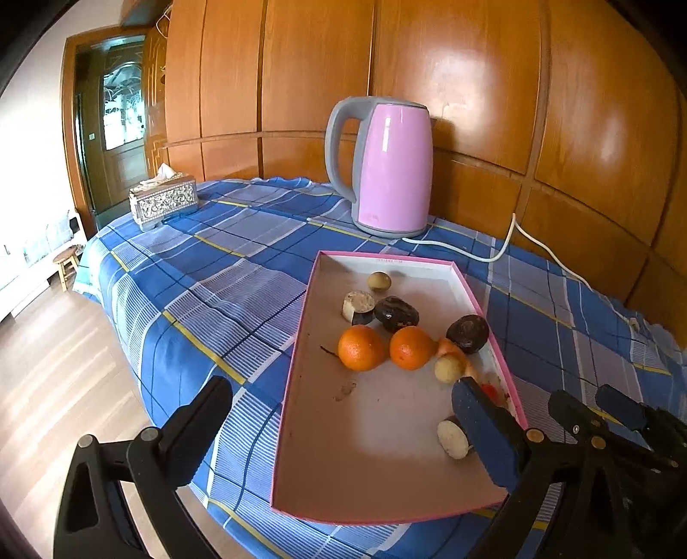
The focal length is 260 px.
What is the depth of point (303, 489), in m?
0.146
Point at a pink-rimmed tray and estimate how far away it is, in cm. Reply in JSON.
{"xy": [361, 455], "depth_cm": 17.0}
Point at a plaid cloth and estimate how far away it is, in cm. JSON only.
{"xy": [201, 296], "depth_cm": 30.5}
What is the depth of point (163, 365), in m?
0.236
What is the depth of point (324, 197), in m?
0.608
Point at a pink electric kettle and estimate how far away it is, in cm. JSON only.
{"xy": [392, 156], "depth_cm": 36.6}
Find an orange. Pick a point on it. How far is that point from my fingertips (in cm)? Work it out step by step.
Where the fingertips would meet: pixel (340, 368), depth: about 13.1 cm
Orange: pixel (361, 352), depth: about 20.8 cm
Ahead = object depth - fingertip depth = 20.8 - 13.1 = 7.7 cm
Right of the fingertips: about 1.6 cm
Down from the fingertips: about 0.7 cm
Total distance = sqrt(ahead^2 + right^2 + down^2) = sqrt(7.7^2 + 1.6^2 + 0.7^2) = 7.9 cm
